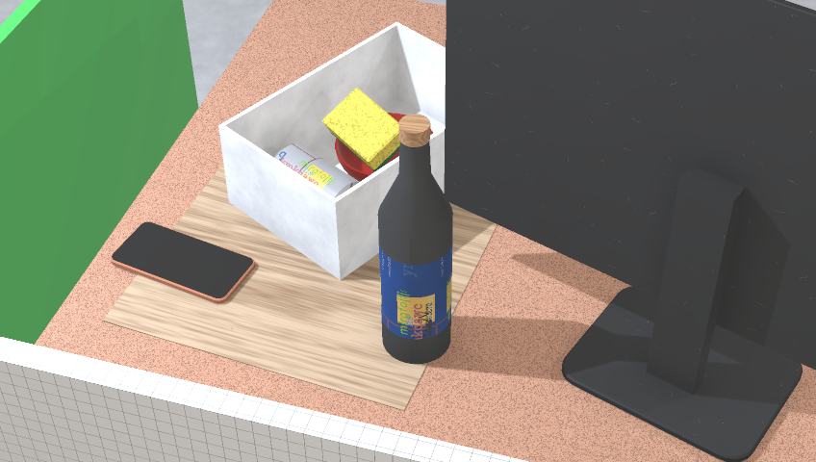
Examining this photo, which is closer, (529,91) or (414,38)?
(529,91)

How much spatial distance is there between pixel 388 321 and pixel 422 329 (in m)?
0.04

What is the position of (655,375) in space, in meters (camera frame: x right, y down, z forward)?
(0.264, 0.154, 1.380)

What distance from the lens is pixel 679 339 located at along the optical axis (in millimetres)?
1325

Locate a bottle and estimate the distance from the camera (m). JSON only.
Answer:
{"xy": [416, 253], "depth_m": 1.296}

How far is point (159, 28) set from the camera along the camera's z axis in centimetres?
202.9

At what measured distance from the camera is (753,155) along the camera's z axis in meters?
1.17

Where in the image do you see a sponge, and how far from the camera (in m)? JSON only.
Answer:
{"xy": [365, 129], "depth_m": 1.575}

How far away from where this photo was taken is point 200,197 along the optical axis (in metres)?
1.61

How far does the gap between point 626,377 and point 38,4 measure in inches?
35.01

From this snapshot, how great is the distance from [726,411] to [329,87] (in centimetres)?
63.7

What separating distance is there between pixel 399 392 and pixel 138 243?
0.39 metres

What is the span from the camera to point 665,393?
1.36 m

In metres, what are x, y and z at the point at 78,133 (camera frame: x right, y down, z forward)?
(-0.468, -0.139, 1.842)

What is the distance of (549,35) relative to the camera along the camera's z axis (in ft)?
4.04

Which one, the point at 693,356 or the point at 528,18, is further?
the point at 693,356

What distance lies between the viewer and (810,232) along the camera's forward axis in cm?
118.1

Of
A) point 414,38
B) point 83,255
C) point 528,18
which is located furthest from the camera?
point 83,255

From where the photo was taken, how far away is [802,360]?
1278 mm
